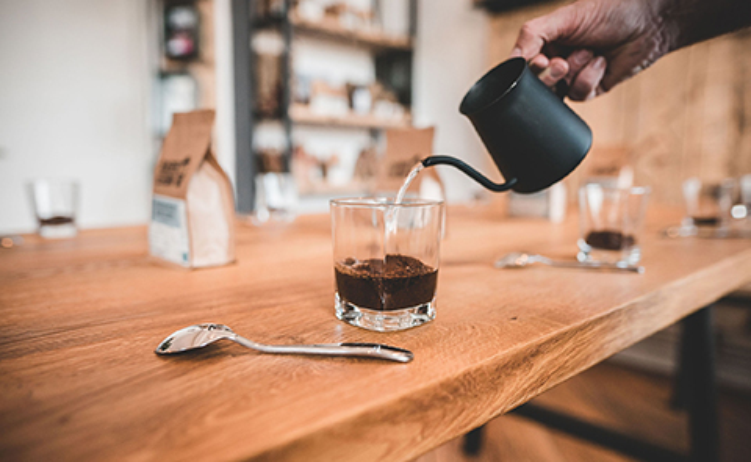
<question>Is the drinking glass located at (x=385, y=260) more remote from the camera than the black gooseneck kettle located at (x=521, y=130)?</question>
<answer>No</answer>
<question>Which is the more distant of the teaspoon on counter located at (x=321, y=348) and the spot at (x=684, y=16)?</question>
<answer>the spot at (x=684, y=16)</answer>
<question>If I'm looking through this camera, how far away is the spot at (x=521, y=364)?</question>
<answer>The depth is 32.3 cm.</answer>
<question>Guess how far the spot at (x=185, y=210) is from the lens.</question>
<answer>50.4 cm.</answer>
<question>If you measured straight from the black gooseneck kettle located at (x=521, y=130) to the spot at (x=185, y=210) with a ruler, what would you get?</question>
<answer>Roughly 30.3 cm.</answer>
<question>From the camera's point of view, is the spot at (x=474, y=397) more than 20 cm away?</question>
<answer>Yes</answer>
